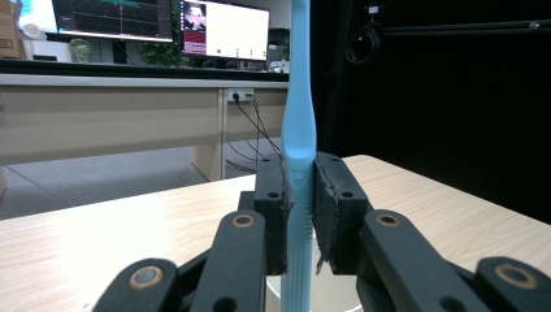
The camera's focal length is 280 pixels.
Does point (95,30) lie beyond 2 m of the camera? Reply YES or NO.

NO

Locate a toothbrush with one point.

(299,98)

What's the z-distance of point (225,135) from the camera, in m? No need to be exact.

1.56 m

